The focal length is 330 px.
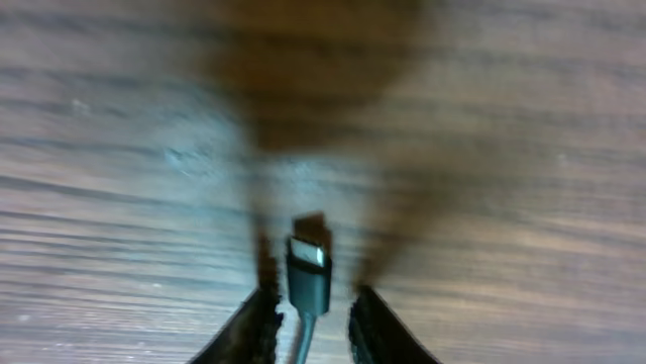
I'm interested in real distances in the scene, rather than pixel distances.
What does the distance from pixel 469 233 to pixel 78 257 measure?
0.331ft

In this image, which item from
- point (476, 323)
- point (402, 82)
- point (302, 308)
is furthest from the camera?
point (476, 323)

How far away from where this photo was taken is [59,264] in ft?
0.277

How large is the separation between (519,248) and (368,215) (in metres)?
0.046

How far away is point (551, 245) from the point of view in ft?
0.292

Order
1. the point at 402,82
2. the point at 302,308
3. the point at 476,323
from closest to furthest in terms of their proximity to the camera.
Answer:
the point at 402,82
the point at 302,308
the point at 476,323

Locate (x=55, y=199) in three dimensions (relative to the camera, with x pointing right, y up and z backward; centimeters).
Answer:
(-5.7, -0.4, -7.0)

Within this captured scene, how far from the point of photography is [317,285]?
0.088 m

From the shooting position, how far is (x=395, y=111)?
60 mm

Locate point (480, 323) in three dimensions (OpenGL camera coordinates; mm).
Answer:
(58, -51, -117)

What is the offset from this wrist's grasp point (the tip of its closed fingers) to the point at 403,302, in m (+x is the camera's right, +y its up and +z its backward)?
(0.027, -0.004, -0.010)

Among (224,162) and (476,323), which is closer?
(224,162)

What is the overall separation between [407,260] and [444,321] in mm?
41

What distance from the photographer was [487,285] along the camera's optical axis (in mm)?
101

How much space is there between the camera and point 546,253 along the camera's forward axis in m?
0.091

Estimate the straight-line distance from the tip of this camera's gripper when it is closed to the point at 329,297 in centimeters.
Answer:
0.3

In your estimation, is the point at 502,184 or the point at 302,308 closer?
the point at 502,184

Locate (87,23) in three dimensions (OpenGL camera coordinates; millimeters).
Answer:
(-35, 23, -48)

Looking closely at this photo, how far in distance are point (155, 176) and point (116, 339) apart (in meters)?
0.080

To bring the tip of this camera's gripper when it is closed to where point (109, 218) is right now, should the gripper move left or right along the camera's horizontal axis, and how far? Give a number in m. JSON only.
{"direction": "left", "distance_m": 0.048}

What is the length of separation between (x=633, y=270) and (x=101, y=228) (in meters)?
0.150

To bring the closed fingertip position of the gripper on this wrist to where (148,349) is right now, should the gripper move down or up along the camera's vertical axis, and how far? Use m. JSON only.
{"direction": "down", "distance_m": 0.027}

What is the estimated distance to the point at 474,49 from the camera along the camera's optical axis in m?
0.054

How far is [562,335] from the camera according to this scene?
12.7 centimetres

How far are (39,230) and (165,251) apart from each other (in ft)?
0.091

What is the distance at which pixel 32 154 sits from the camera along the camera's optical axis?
6.3 centimetres

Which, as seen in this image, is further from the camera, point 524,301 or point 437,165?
point 524,301
